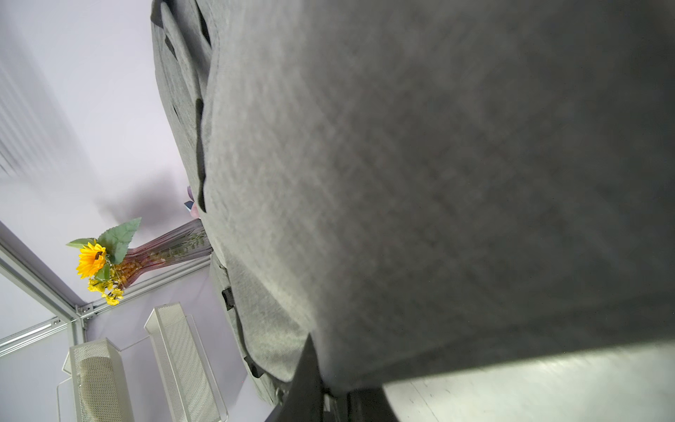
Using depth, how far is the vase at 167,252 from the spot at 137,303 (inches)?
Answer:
13.5 inches
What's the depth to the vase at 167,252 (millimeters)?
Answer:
619 millimeters
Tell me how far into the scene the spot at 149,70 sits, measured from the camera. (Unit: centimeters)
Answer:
46.9 centimeters
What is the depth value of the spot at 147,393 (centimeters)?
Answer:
67.4 centimeters
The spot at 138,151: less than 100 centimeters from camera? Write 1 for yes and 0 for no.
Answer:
1
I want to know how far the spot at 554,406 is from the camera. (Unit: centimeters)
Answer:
10.2 centimeters
